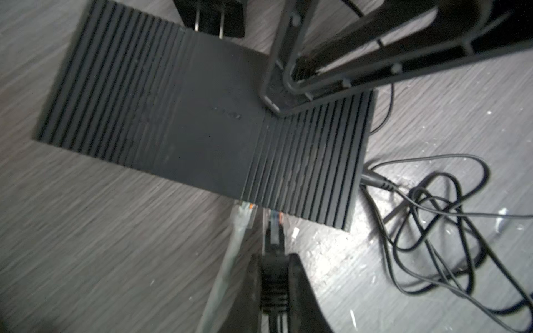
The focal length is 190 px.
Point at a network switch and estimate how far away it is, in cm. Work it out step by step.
Position in the image: (187, 115)
Edge pixels: (60, 66), (364, 155)
Apparent size = sqrt((364 - 60)^2 + (155 - 66)^2) = 317 px
Actual size: about 14.5 cm
Distance from the camera = focal length * actual size / apparent size = 190 * 14.5 / 317 = 8.7 cm
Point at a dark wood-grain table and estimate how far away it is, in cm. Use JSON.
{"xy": [86, 245], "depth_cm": 10.0}
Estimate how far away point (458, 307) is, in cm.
11.5
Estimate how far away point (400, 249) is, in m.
0.114
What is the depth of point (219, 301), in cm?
9.8
